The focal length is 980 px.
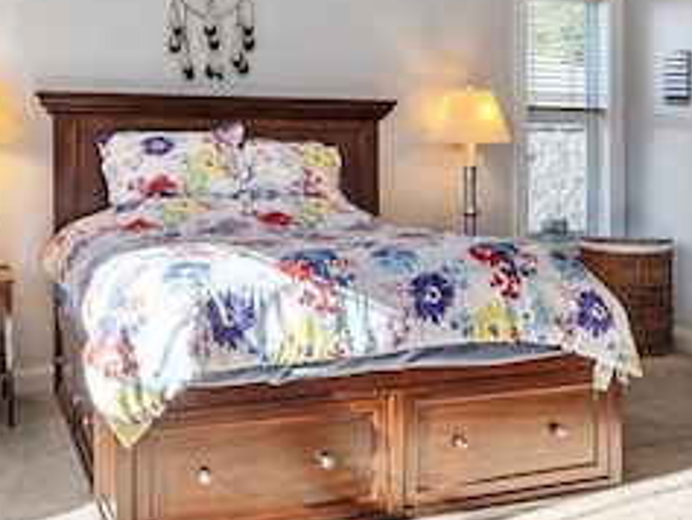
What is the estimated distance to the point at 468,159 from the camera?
5.28 meters

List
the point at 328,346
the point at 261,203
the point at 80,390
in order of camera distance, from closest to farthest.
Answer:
the point at 328,346
the point at 80,390
the point at 261,203

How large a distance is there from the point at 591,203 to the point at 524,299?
3.00 meters

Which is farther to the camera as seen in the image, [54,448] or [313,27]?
[313,27]

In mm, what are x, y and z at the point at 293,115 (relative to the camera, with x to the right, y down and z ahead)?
(-256, -722, 4829)

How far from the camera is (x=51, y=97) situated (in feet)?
14.6

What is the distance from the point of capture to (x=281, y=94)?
4960 millimetres

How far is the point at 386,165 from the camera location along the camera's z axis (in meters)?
5.21

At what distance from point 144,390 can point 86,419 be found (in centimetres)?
101

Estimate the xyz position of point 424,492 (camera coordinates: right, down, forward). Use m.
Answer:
(0.24, 0.69, 3.00)

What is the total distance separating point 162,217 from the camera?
404 cm

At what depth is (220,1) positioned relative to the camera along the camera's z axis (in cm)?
483

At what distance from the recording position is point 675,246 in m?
5.44

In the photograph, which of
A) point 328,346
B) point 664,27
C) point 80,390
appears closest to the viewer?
point 328,346

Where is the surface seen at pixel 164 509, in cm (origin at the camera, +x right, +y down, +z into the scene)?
(-48, 66, 273)

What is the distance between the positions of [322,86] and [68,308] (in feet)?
6.04

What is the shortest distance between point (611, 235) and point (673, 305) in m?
0.58

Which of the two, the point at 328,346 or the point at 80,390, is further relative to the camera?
the point at 80,390

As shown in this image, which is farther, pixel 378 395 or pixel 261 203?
pixel 261 203

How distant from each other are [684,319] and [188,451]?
11.7 feet

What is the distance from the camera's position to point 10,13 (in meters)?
4.49

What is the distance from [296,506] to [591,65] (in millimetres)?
3772

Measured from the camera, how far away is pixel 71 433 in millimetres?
3912
